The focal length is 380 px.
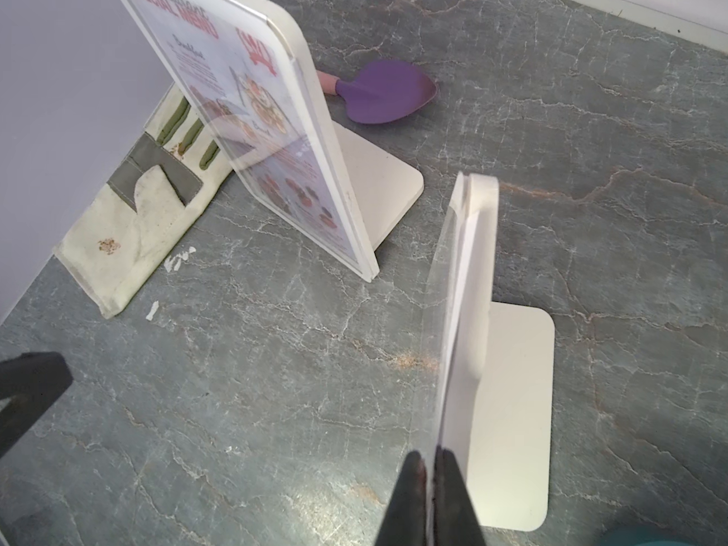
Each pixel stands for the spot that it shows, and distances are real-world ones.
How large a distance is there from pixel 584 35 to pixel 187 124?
0.432m

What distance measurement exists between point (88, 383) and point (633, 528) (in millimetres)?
496

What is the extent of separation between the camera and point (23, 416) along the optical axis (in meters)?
0.155

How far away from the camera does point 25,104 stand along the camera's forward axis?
1.467 ft

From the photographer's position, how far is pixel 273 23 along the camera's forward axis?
0.517 ft

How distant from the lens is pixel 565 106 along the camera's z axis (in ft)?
1.033

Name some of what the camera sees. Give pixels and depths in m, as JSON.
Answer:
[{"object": "purple trowel", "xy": [390, 91], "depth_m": 0.372}]

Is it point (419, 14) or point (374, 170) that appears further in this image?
point (419, 14)

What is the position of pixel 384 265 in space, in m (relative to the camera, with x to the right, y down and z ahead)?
(0.021, -0.007, 0.343)

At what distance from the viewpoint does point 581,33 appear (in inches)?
12.79

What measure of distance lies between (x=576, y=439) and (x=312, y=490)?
21.2cm

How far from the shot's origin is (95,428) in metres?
0.412

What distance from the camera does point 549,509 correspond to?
25.5cm

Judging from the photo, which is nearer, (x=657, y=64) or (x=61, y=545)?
(x=657, y=64)

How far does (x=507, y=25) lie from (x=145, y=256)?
0.431 m

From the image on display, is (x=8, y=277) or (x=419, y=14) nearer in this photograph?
(x=419, y=14)

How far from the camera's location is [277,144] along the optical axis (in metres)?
0.247

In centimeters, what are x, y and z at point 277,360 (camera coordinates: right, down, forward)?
(-7.5, 7.3, 35.9)
